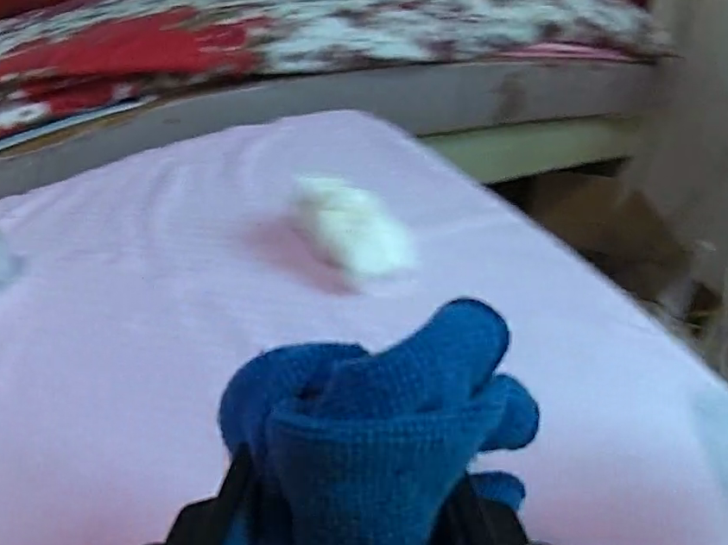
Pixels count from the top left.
Input: Figure out the length of the white crumpled tissue seen at <357, 234>.
Output: 7.8 cm.
Input: Tell me the distance from the viewpoint to the white crumpled tissue seen at <357, 234>.
Output: 29.1 cm.
Input: Looking at this photo, is the blue cloth seen at <387, 454> or the pink-covered table seen at <15, 429> farther from where the picture was taken?
Output: The pink-covered table.
